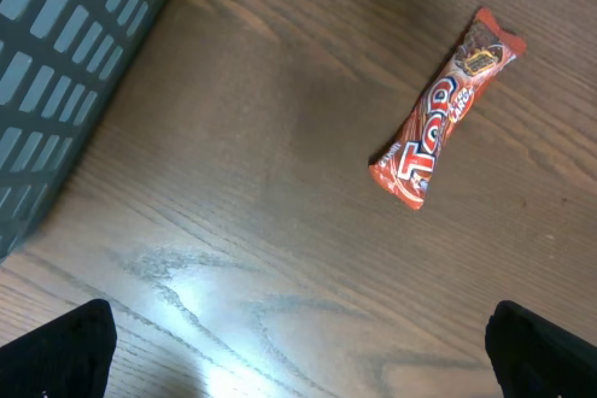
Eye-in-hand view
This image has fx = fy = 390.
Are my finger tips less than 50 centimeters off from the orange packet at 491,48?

yes

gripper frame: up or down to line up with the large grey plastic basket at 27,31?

up

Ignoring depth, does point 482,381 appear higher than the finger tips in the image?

no

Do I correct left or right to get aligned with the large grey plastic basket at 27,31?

left

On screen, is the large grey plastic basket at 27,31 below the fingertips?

no

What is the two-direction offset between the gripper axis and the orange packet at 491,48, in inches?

right 6.4 inches, up 1.2 inches

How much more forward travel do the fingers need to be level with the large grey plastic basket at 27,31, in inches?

4.6 inches

